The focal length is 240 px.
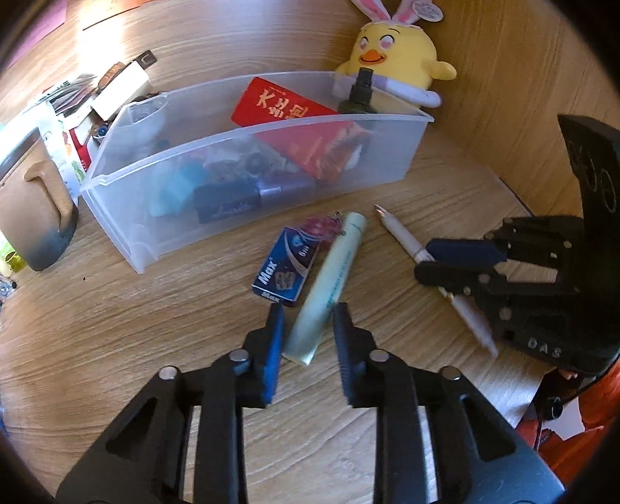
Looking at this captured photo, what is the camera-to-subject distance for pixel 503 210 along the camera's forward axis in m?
0.222

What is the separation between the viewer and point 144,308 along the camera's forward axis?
0.122 meters

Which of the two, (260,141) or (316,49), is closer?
(260,141)

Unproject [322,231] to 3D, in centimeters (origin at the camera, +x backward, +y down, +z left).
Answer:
(-15.9, -1.3, -0.8)

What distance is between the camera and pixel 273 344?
8.6cm

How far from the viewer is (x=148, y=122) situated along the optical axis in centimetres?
18.2

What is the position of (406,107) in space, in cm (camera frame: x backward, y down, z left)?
(-18.2, -13.6, -9.1)

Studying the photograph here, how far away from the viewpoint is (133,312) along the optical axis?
0.390ft

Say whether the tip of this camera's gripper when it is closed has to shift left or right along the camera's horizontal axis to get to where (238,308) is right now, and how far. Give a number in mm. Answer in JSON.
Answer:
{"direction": "left", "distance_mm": 41}

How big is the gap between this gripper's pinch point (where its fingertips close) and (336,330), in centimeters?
3.0

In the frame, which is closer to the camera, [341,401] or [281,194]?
[341,401]

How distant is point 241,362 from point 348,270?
0.289 ft

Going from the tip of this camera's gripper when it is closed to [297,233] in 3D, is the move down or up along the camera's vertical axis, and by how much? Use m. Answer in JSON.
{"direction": "up", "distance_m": 0.047}

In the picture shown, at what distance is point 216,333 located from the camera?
12.0 centimetres

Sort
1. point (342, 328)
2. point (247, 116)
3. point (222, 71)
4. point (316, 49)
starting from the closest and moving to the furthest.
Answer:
point (342, 328) → point (247, 116) → point (222, 71) → point (316, 49)

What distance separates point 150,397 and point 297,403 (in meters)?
0.074

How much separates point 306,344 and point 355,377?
0.044 metres

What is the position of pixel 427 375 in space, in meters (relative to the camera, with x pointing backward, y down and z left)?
(-0.066, 0.042, -0.040)

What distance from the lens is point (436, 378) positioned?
6.3 cm

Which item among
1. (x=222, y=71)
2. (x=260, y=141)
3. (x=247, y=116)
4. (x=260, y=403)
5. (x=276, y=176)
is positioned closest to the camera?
(x=260, y=403)

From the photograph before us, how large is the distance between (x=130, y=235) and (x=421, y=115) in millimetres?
244

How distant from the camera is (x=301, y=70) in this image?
318 millimetres

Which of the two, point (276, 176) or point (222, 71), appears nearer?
point (276, 176)

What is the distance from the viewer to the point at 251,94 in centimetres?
19.2

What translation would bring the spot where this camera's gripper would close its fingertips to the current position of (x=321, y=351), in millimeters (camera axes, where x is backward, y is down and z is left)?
(10, 19, -6)

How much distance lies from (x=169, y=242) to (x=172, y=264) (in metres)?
0.015

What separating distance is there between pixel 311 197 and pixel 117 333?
0.172 metres
